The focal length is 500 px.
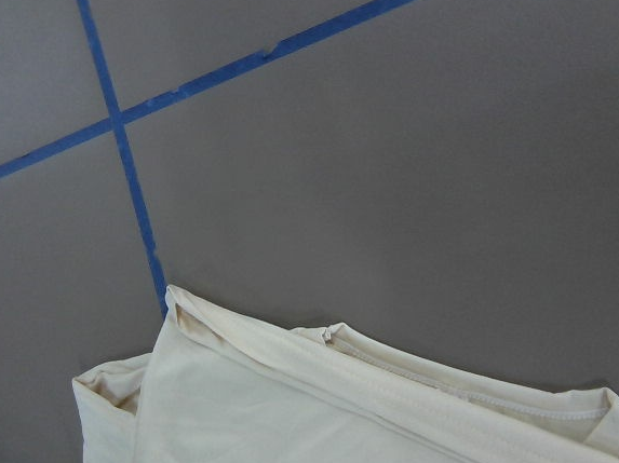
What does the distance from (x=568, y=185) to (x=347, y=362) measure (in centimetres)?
16.6

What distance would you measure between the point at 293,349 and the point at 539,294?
0.504 feet

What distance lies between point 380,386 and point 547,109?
0.190 meters

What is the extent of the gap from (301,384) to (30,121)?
0.290 m

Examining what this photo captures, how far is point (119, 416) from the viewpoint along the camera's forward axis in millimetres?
372

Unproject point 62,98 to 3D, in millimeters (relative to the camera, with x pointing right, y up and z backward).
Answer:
(-188, 101, -380)

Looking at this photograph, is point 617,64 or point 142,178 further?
point 142,178

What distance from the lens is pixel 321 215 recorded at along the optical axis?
12.62 inches

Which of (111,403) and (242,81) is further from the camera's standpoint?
(111,403)

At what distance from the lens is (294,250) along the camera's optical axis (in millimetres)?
328

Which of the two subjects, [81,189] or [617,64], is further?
[81,189]

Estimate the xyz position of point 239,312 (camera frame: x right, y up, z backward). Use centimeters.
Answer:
(-4.8, -5.6, -34.6)

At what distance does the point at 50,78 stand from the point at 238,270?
8.33 inches

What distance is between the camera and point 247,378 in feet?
1.120

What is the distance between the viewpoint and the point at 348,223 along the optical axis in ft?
1.035

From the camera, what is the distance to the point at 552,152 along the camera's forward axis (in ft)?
0.907

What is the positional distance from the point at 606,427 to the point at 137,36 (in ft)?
1.264

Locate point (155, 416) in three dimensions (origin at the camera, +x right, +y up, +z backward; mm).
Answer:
(-111, -133, -364)

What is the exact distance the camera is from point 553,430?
0.283m

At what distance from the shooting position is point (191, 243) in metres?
0.352

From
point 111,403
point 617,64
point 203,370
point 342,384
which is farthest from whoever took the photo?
point 111,403

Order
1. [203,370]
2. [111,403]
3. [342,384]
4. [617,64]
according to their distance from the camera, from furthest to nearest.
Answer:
[111,403]
[203,370]
[342,384]
[617,64]

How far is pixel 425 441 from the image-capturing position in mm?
305
